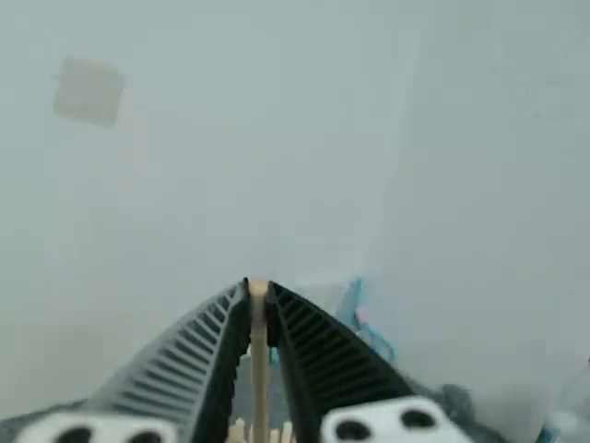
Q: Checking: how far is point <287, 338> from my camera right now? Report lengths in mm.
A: 97 mm
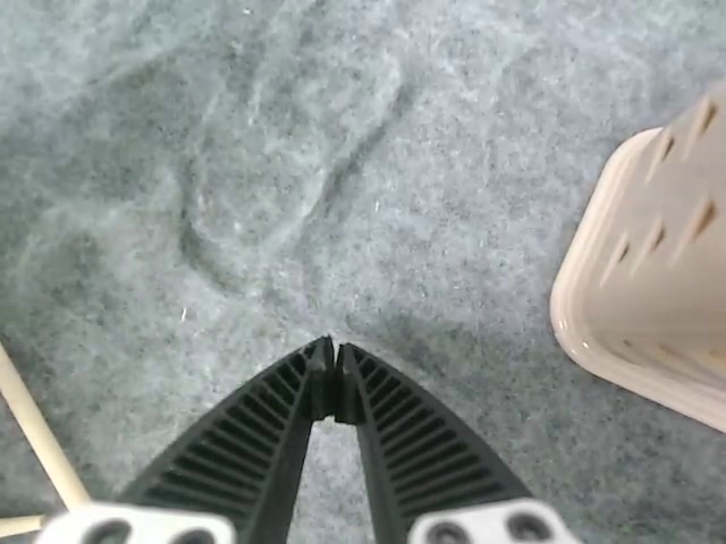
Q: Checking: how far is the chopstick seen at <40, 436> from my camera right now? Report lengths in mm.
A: 145 mm
